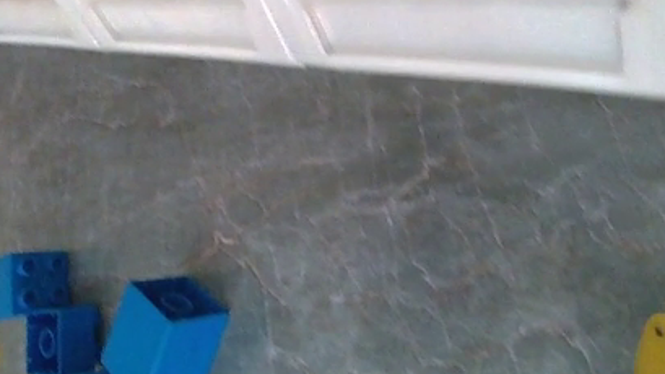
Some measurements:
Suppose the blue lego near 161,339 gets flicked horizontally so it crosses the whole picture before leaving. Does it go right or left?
Right
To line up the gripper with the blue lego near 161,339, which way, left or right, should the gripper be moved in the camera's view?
Left
